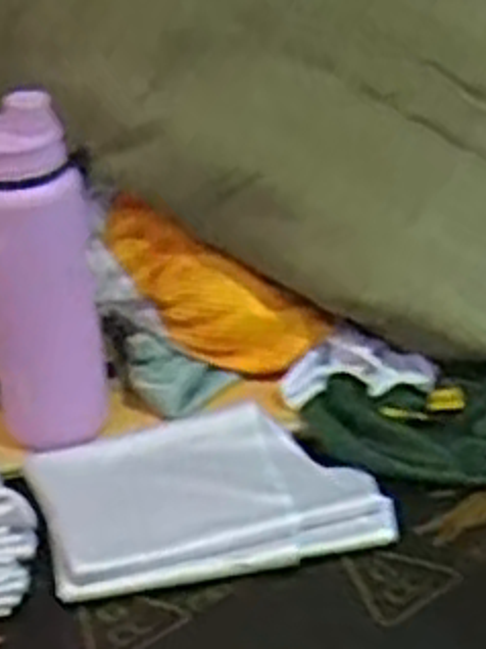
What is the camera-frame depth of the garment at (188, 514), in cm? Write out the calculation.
Edges: (54, 575), (393, 500)
Actual size across the view: about 27.8 cm
Apparent size = sqrt((393 - 54)^2 + (575 - 500)^2) = 347 px
Focal length: about 1190 px
Distance = focal length * actual size / apparent size = 1190 * 27.8 / 347 = 95.3 cm
